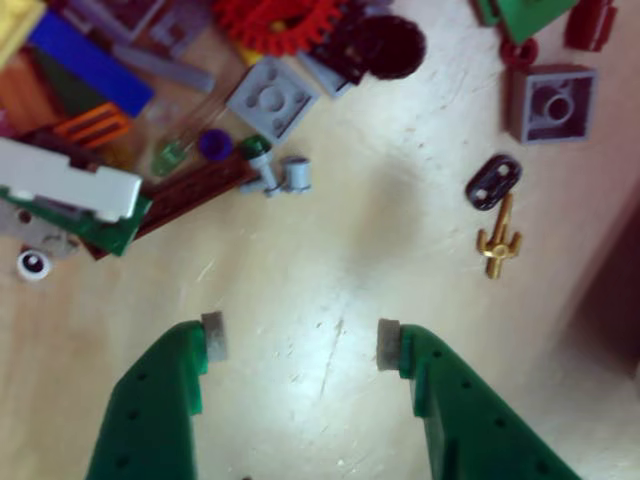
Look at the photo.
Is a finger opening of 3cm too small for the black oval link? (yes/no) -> No
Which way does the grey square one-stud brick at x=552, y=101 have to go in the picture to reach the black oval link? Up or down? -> down
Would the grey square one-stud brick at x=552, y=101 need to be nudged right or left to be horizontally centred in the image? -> left
